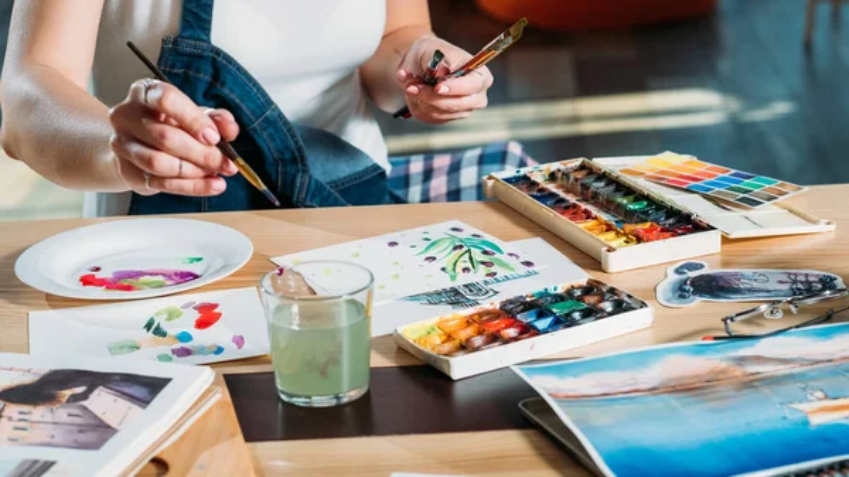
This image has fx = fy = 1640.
the white ceramic plate at (133, 258) maximum length (m) ... 0.20
the watercolor paint tray at (524, 327) end-to-end length (m) ... 0.18
real length of the paintbrush at (221, 143) (m) ... 0.17
the watercolor paint tray at (524, 327) distance from viewpoint (m) ... 1.18
